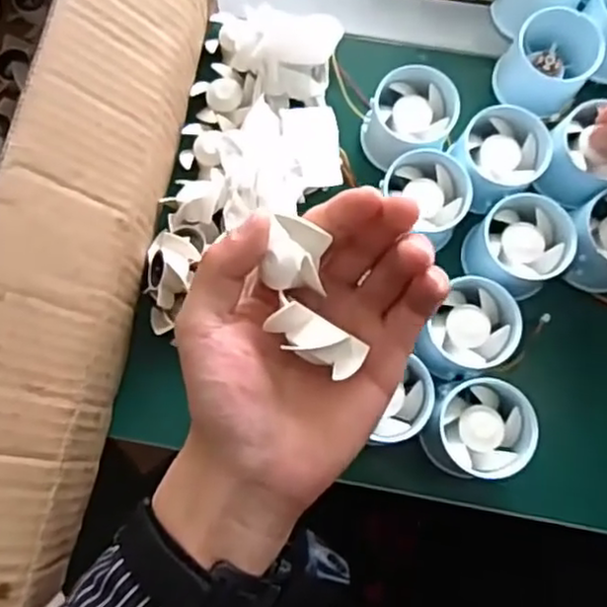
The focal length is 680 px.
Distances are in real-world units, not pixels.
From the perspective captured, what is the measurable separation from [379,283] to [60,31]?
0.212 metres

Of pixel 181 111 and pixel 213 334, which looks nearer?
pixel 213 334

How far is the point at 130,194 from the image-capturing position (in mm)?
376

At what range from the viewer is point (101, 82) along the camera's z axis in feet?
1.174

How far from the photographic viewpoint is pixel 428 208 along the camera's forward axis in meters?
0.410

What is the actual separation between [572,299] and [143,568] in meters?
0.299

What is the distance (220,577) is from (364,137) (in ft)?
0.924

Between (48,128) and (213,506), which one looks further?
(48,128)

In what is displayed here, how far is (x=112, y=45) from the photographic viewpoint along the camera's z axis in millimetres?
362

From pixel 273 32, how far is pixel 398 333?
0.746 feet

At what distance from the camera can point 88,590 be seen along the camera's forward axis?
324 mm

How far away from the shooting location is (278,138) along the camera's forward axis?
427 mm

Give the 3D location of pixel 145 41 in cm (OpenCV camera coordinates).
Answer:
(-9.3, -15.4, 38.0)

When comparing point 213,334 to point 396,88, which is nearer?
point 213,334

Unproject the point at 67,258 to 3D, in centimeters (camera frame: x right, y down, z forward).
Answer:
(-12.4, -2.5, 34.7)

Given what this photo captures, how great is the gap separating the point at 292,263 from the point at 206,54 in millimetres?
233

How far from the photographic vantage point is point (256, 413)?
0.296m

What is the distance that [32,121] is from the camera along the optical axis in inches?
13.02

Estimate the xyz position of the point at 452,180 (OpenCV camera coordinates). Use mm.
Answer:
(89, -77, 416)

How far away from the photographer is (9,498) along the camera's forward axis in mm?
332

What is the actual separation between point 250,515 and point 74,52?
0.818 feet

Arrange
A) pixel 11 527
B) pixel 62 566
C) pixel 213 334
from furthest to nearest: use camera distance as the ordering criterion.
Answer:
pixel 62 566, pixel 11 527, pixel 213 334

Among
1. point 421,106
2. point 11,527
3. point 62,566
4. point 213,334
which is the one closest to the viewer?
point 213,334
